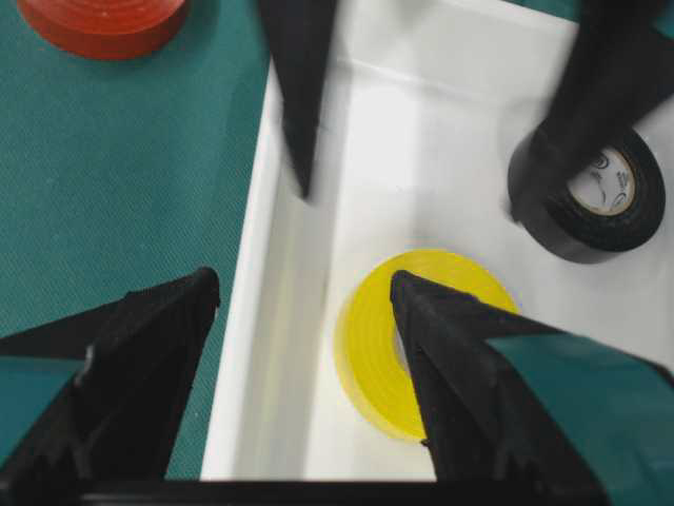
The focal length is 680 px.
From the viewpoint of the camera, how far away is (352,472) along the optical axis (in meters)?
0.259

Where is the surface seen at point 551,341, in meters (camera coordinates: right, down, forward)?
(0.032, 0.011, 0.099)

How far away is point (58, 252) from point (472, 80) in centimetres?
19.7

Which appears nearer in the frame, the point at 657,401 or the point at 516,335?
the point at 657,401

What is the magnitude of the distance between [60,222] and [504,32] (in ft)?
0.662

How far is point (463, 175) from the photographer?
1.019 feet

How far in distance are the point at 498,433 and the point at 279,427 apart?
0.561ft

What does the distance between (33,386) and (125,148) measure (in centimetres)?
20.9

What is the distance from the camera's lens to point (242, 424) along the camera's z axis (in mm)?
216

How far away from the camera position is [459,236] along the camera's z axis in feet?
0.987

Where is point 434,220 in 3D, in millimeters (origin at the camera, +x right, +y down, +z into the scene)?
(45, -18, 300)

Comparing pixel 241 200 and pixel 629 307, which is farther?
pixel 629 307

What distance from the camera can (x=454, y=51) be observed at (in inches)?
12.08

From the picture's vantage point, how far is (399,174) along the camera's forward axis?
30.3cm

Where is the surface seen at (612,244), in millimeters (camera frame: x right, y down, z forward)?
(122, -8, 297)

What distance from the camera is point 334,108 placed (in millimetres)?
305

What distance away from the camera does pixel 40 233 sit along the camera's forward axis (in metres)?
0.259

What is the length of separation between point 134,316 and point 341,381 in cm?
16.1

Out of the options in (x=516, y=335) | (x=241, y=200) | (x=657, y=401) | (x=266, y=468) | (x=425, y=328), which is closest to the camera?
(x=657, y=401)

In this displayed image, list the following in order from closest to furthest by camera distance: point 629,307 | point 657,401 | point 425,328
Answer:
point 657,401 < point 425,328 < point 629,307

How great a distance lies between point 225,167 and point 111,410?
19.3 cm

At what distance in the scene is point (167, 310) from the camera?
0.408 ft
